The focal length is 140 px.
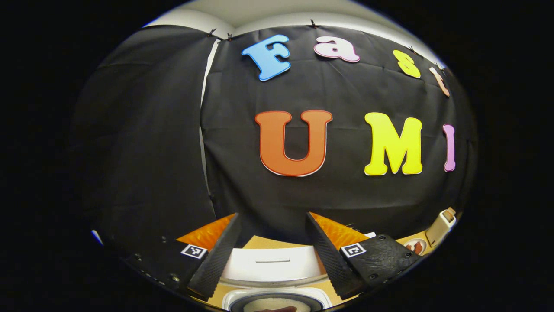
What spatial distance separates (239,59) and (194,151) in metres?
0.59

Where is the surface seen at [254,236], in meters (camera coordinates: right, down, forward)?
(-0.103, 0.407, 0.533)

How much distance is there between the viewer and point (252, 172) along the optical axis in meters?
0.54

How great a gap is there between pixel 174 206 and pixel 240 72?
0.78 m

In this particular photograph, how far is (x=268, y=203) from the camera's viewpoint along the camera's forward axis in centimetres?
54.2

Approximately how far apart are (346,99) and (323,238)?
55.7 centimetres

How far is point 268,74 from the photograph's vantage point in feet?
1.73

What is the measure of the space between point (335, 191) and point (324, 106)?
0.38 m

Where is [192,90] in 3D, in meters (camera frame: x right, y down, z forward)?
(-0.402, -0.364, 0.493)

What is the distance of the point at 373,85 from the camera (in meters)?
0.41

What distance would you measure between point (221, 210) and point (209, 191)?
12.6 centimetres

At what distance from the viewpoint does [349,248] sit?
0.06 m

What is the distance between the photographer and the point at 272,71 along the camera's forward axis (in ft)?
1.71

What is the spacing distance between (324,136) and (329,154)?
0.08 meters

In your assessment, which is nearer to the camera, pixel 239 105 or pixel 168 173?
pixel 168 173

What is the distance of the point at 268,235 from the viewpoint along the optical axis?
1.833 feet

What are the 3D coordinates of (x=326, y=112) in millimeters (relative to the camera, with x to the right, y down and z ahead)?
(190, -199, 482)

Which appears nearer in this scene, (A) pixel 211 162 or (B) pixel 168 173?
(B) pixel 168 173

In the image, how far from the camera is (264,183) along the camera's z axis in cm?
53.8

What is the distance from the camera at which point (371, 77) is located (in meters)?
0.41
